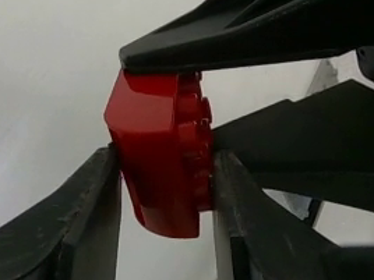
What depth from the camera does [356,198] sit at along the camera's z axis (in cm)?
15.1

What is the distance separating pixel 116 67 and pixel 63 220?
1.056 feet

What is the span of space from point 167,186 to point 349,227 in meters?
0.681

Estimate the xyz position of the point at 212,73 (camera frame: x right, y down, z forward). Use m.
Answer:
(0.024, -0.063, 0.508)

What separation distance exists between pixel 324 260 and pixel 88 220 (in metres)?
0.065

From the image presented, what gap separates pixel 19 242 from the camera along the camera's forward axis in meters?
0.085

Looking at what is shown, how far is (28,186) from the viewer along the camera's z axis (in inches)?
13.77

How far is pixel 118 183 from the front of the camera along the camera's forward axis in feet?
0.464

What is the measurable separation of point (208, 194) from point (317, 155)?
0.112 feet

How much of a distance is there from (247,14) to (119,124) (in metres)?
0.048

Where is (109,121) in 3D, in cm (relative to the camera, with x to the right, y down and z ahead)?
(-1.9, -0.5, 13.7)

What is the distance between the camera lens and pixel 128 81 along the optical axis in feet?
0.504

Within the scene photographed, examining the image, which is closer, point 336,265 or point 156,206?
point 336,265

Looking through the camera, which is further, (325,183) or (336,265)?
(325,183)

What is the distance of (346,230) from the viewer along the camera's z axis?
2.498 ft

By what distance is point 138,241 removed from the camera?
1.419 feet

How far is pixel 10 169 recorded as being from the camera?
338mm

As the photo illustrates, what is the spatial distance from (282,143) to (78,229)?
8.5 centimetres

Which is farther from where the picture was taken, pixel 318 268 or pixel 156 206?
pixel 156 206

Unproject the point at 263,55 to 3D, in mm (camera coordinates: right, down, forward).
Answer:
(19, -22, 138)

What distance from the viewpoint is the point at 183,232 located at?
5.86 inches
